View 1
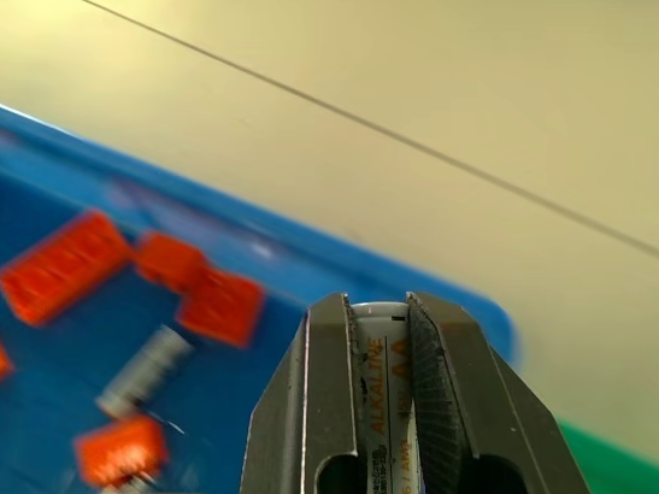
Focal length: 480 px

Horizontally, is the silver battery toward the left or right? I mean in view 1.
left
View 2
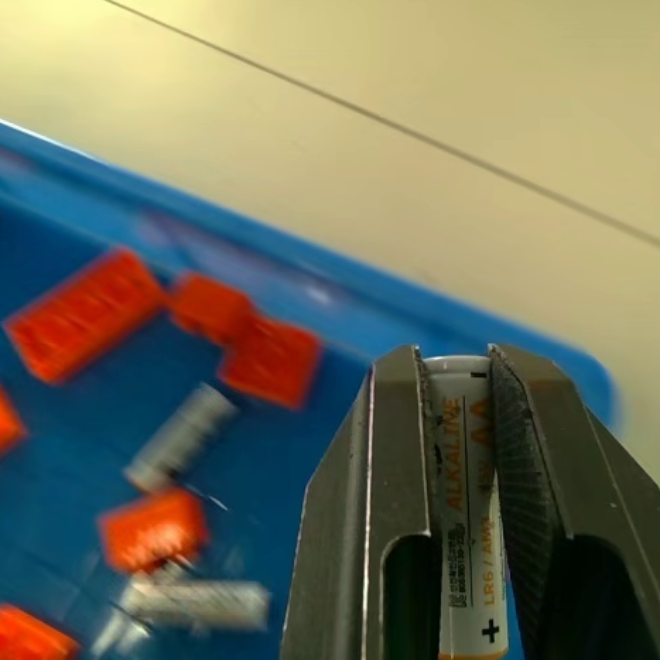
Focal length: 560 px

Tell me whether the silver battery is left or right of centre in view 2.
left
